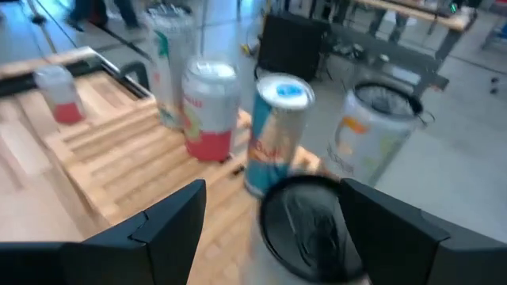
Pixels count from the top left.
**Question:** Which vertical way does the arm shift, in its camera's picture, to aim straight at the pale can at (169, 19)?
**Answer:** up

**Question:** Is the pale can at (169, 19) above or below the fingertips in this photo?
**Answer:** above

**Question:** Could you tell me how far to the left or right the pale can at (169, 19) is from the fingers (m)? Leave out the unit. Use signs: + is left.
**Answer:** +0.100

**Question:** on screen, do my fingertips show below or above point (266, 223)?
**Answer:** above

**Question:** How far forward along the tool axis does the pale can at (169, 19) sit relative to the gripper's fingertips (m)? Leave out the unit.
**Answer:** 0.211

